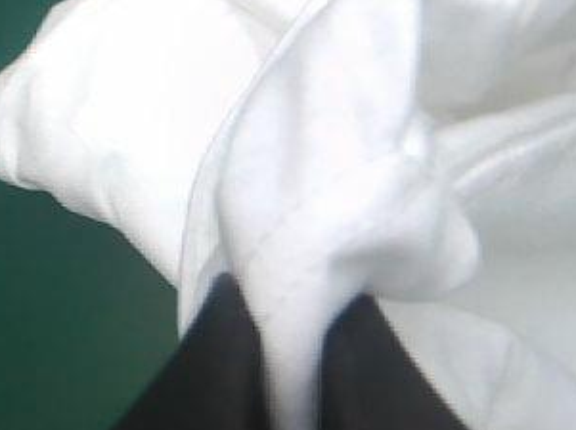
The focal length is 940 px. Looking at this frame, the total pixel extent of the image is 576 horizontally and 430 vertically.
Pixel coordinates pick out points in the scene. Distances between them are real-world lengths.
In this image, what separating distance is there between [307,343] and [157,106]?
295 mm

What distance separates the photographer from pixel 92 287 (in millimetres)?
412

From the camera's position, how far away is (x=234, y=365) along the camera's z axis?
0.095 metres

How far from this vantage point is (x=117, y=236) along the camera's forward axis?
0.412 m

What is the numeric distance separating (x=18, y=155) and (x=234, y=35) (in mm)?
113

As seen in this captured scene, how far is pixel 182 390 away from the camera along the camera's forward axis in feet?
0.299

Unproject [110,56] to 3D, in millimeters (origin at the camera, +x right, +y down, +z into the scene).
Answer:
(-77, -68, 401)

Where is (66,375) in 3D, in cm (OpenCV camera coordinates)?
(-9.3, 6.6, 40.8)

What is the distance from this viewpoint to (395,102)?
11.4cm

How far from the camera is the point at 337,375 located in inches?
3.74

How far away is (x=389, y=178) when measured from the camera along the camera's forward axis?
109 millimetres

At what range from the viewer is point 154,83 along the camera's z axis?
38.9 cm

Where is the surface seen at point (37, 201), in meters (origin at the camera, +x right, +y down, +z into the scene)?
(-0.115, -0.006, 0.437)

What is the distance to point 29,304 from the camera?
1.396 ft
